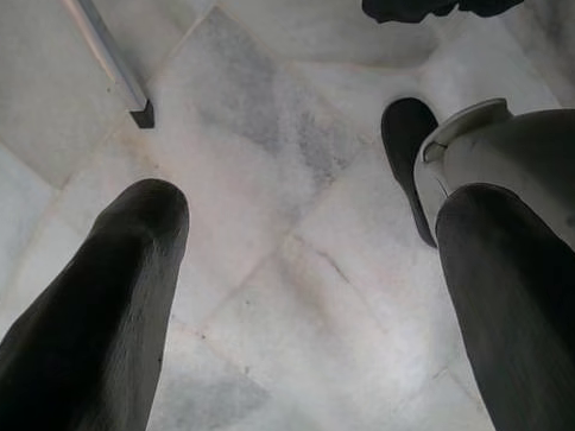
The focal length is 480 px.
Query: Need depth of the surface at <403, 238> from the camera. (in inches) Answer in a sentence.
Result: The range from the camera to the surface at <403, 238> is 23.6 in.
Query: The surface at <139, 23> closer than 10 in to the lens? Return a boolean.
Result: false
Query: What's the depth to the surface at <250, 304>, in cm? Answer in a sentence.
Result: The surface at <250, 304> appears at a camera distance of 63.6 cm.
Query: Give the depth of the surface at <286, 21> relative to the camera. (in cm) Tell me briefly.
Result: The depth of the surface at <286, 21> is 55.8 cm.
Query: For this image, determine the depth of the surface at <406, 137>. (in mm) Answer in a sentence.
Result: The distance between the lens and the surface at <406, 137> is 553 mm.
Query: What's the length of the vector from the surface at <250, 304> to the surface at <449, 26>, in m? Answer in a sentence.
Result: A straight line from the surface at <250, 304> to the surface at <449, 26> would be 0.422 m long.
